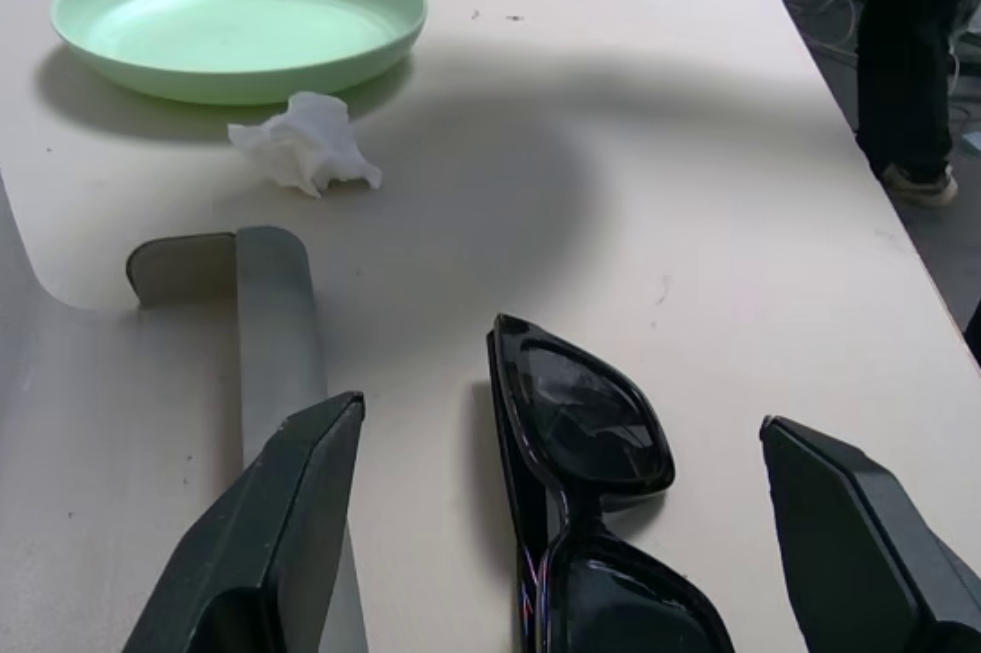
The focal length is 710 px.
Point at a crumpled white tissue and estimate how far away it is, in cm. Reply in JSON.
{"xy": [306, 144], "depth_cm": 28.2}
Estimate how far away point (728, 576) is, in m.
0.184
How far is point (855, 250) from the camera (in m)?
0.294
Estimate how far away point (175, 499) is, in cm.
19.0
